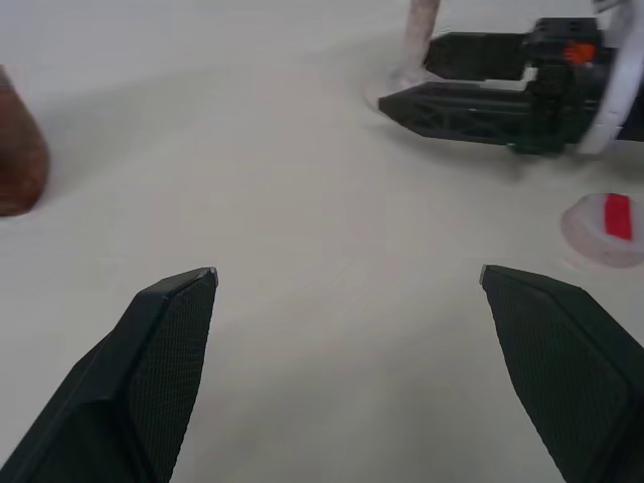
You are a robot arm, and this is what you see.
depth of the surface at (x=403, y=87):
26 centimetres
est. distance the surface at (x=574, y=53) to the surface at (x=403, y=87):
11 centimetres
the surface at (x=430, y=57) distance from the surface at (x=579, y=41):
9 centimetres
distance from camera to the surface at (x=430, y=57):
25 centimetres
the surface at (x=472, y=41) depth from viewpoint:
23 centimetres
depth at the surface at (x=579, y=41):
18 centimetres
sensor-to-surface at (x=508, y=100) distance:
19 centimetres
